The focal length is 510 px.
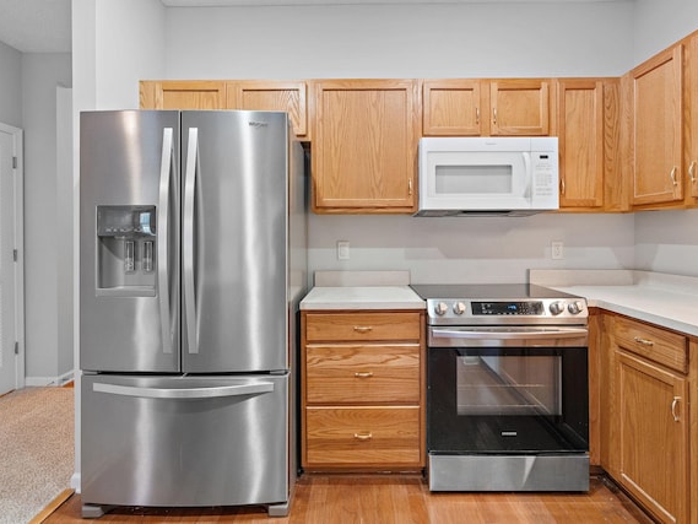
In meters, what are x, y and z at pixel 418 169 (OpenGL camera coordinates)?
(0.38, 0.50, -2.76)

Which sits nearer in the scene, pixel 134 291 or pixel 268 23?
pixel 134 291

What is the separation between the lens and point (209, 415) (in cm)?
216

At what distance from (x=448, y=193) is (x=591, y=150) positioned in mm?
865

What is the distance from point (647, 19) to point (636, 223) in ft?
3.94

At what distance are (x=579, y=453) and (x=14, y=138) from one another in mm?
4419

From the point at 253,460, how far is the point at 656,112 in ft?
8.11

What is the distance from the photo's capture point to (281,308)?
217 cm

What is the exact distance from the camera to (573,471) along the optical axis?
235 centimetres

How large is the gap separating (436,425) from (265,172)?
1389mm

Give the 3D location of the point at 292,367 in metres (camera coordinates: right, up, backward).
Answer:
(-0.26, -0.48, -2.33)

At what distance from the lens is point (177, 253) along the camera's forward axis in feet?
6.98

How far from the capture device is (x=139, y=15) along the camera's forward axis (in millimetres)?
2835

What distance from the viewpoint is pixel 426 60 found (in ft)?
10.4

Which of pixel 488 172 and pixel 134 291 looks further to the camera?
pixel 488 172

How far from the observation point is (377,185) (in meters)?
2.85

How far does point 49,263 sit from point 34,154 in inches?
34.3

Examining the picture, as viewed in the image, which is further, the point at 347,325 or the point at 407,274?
the point at 407,274

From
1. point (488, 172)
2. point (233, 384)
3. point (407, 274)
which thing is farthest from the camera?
point (407, 274)

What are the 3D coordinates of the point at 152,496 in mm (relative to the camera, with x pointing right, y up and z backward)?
(-827, -988, -2180)

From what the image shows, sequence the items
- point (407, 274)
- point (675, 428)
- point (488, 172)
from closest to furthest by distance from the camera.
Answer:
point (675, 428)
point (488, 172)
point (407, 274)

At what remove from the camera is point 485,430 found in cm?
238

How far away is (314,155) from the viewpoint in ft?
9.30
